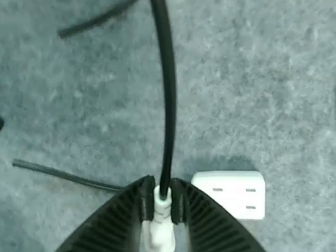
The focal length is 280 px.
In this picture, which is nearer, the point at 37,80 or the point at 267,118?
the point at 267,118

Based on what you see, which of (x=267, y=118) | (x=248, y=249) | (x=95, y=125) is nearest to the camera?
(x=248, y=249)

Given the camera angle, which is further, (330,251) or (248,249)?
(330,251)

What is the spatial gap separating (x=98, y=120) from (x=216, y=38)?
0.339 ft

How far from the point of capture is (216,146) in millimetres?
198

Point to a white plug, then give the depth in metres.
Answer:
(160, 222), 0.120 metres

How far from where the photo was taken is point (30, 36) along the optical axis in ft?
0.706

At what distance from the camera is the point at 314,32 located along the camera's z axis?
0.590 feet

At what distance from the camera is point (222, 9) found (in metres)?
0.189

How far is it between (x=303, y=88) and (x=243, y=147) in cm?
5.6

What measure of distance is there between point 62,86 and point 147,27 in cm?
7.7

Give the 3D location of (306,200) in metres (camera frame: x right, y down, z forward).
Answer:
(0.098, 0.052, 0.190)

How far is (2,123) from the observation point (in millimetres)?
129

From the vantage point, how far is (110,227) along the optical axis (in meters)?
0.093

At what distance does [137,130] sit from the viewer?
0.207 m

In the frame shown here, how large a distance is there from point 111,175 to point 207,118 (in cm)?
8.6

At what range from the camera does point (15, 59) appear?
21.9 cm

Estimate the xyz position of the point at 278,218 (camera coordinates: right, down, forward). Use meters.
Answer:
(0.079, 0.067, 0.195)

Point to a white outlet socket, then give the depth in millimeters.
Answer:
(229,196), 180 millimeters
